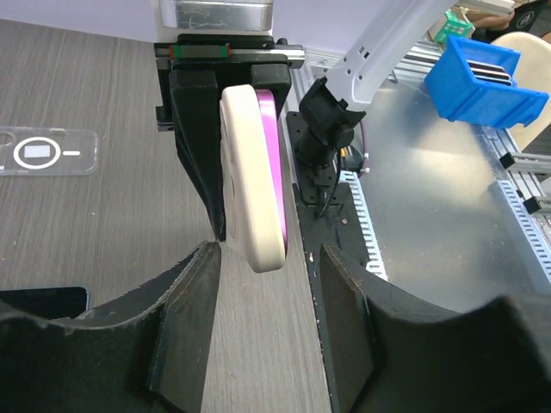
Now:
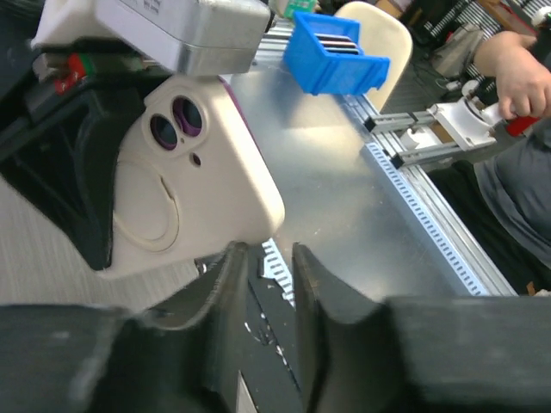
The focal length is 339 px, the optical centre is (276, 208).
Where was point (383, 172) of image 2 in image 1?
[512, 213]
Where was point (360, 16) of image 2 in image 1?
[520, 47]
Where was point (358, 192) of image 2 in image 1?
[478, 226]
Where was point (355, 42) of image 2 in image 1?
[510, 73]
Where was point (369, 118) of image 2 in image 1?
[508, 154]
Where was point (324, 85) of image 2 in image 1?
[462, 113]
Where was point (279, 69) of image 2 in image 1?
[418, 90]
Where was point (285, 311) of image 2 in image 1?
hidden
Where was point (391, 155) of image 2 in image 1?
[525, 197]
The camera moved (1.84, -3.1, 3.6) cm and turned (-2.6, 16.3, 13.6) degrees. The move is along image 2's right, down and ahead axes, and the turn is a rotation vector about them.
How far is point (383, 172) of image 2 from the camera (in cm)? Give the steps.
Match in image 1: (512, 213)
Lens distortion: small
Without the rotation = (512, 213) rotated by (2.6, -16.3, -13.6) degrees = (385, 160)
Parallax in y = 160 - 172 = -12 px
Pixels from centre = 160 - 208 = -48 px
Depth = (focal length * move down - pixels from centre * move ahead) / parallax = (339 * (-3.1) - (-48) * 3.6) / (-12) = (-1050.9 - (-172.8)) / (-12) = -878.1 / (-12) = 73.2 cm
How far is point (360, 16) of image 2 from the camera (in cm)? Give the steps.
Match in image 1: (520, 47)
Lens distortion: small
Without the rotation = (520, 47) rotated by (2.6, -16.3, -13.6) degrees = (361, 13)
Parallax in y = 13 - 16 = -3 px, too small to triangulate
Depth by eye ~ 129.4 cm
